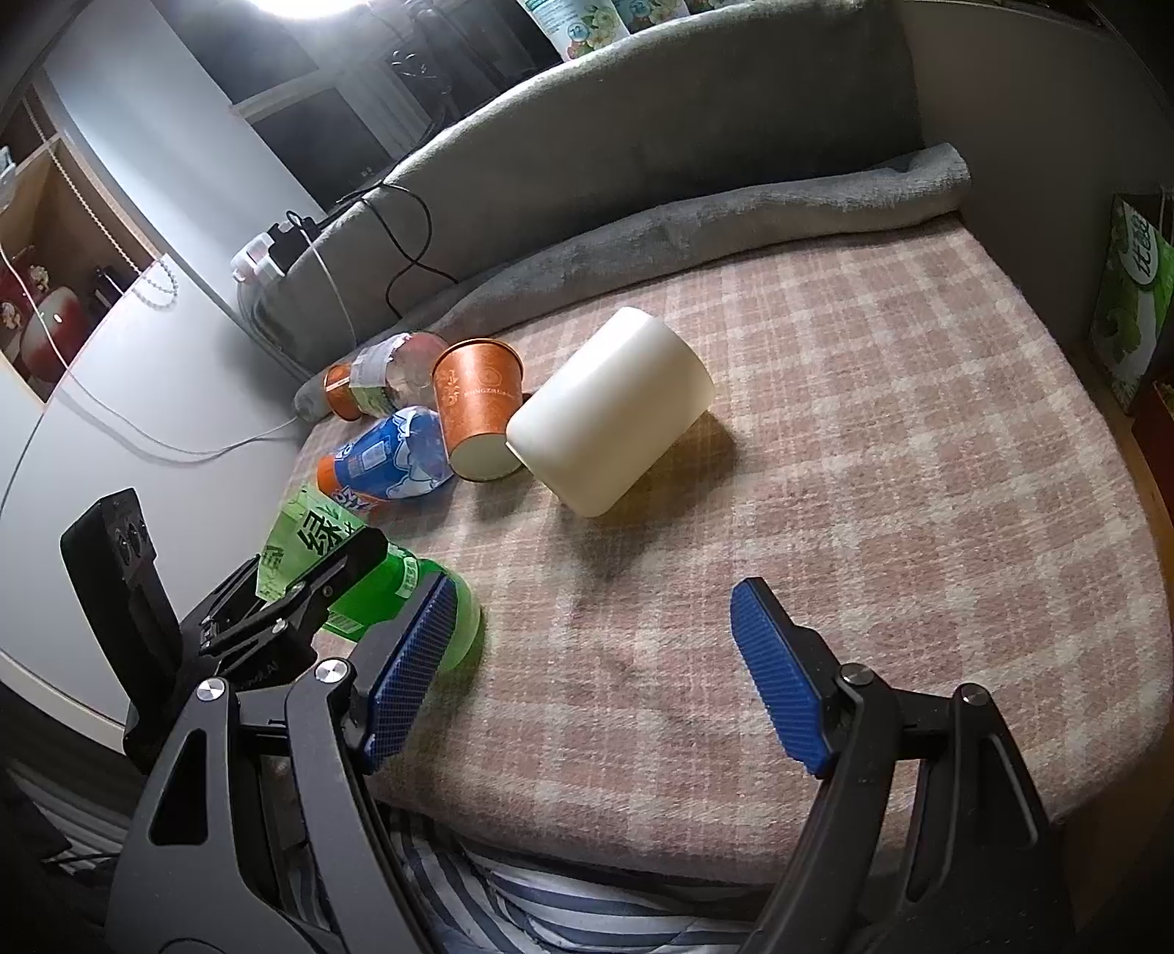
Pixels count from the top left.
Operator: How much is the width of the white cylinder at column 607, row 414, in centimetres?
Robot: ~6.5 centimeters
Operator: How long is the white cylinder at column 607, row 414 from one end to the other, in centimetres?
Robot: ~9.4 centimeters
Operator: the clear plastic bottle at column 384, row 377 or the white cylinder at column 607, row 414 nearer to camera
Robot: the white cylinder
